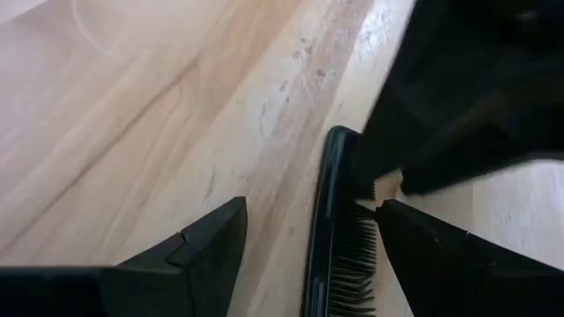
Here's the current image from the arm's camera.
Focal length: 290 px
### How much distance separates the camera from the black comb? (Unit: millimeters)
103

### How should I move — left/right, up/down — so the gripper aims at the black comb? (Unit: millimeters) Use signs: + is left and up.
[-10, -12]

